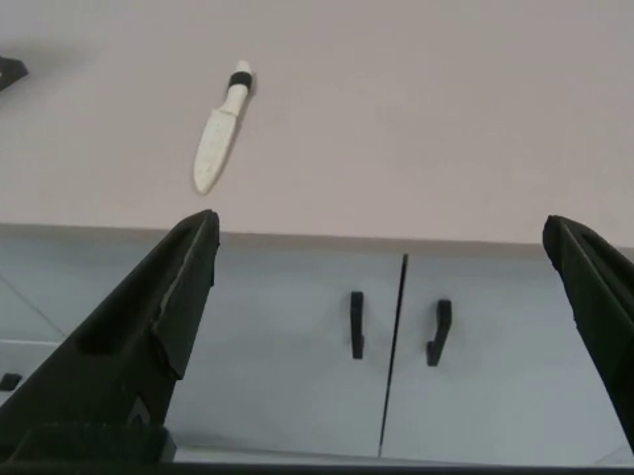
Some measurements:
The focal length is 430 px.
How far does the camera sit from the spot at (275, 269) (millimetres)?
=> About 393 millimetres.
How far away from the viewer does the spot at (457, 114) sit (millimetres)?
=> About 424 millimetres.
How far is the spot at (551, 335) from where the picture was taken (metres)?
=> About 0.418 metres.
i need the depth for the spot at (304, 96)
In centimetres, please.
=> About 46.2 centimetres.
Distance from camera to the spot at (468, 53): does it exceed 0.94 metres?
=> No.
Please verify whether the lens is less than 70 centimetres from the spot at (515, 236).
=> Yes.
